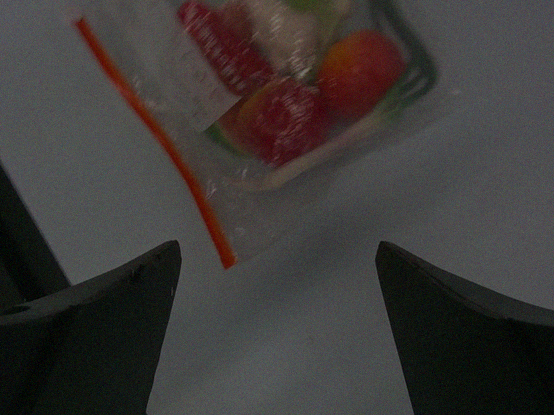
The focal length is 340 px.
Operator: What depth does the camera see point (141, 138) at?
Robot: Around 12.9 in
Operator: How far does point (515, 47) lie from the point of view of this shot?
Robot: Around 13.6 in
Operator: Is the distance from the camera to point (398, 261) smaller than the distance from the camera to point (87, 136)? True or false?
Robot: True
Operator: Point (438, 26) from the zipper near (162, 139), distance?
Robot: Around 11.9 in
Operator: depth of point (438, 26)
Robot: Around 13.6 in
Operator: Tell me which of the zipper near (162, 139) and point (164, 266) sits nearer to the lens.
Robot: Point (164, 266)
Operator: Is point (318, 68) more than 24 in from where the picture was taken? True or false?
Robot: False
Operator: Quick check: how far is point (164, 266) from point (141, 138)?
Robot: Around 9.3 in
